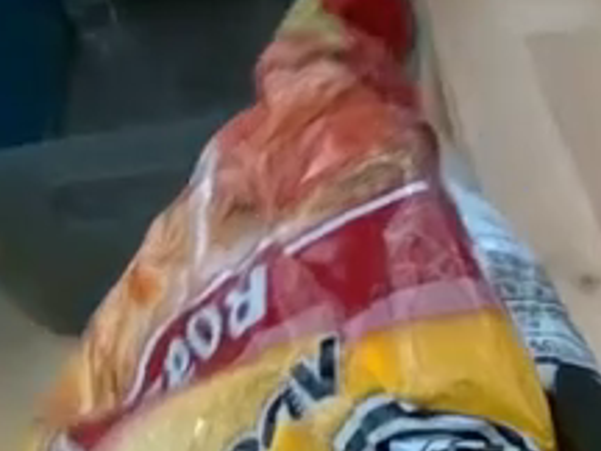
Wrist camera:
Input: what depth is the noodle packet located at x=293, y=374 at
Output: 97 millimetres
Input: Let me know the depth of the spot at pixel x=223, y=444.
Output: 99 millimetres
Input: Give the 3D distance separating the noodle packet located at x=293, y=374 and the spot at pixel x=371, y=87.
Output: 44 millimetres
